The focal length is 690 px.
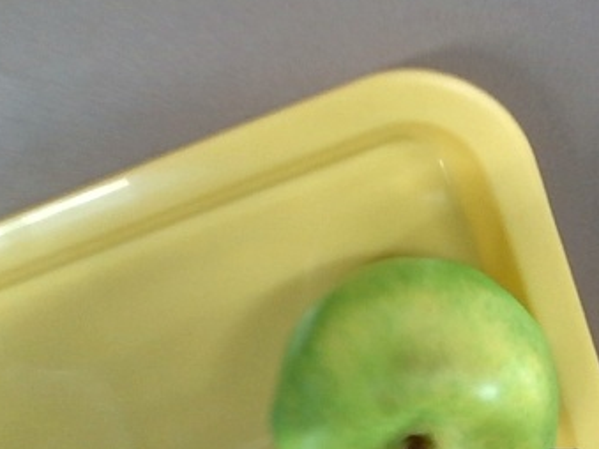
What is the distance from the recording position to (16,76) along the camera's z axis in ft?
0.724

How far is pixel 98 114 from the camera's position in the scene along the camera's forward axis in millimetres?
222

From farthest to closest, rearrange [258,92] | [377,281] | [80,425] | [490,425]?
[80,425] > [258,92] > [377,281] > [490,425]

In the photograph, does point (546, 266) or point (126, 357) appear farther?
point (126, 357)

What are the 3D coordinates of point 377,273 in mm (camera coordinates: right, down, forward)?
(22, 14, 193)

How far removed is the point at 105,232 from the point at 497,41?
127 mm

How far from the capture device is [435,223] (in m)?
0.204

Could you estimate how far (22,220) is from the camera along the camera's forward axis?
0.650ft

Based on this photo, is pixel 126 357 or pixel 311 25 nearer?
pixel 311 25

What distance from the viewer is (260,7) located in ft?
0.676

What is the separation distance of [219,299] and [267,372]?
0.096ft

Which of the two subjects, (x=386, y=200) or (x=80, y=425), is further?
(x=80, y=425)

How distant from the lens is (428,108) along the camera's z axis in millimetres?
175

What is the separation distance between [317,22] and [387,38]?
2.2 cm

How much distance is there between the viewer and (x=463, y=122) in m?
0.175

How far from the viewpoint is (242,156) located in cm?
18.5

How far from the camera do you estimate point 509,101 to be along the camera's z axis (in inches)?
8.09

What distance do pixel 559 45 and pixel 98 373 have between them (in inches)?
7.09

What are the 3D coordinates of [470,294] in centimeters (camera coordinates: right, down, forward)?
(4.6, 1.9, 18.0)

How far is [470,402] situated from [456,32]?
108 mm

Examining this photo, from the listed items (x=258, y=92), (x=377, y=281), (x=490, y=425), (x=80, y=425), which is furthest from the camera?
(x=80, y=425)

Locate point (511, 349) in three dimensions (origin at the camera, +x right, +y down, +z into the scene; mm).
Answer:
(55, 32, 173)

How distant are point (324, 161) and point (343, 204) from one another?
0.056 feet
